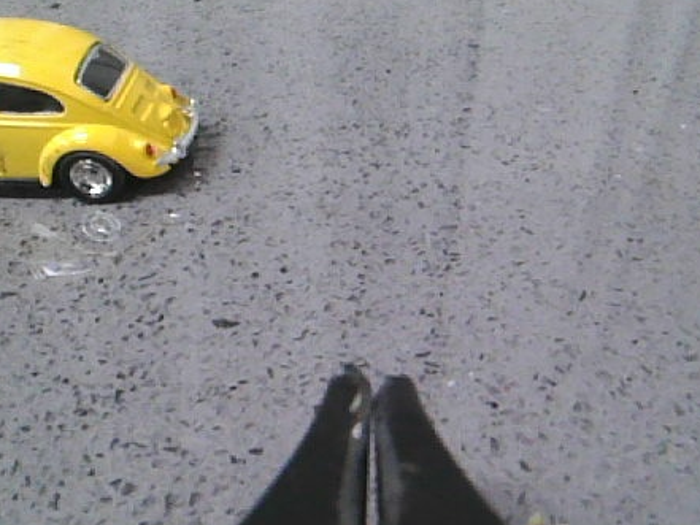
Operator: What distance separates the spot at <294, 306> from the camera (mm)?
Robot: Roughly 194 millimetres.
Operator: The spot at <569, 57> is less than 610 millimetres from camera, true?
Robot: Yes.
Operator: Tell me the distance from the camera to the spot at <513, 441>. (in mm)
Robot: Roughly 164 millimetres.
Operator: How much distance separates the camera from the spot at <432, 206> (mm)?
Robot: Roughly 227 millimetres.
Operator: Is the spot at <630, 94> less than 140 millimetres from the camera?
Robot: No.
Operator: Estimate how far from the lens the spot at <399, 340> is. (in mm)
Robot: Roughly 186 millimetres.
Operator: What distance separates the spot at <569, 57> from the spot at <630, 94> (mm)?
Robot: Roughly 34 millimetres.
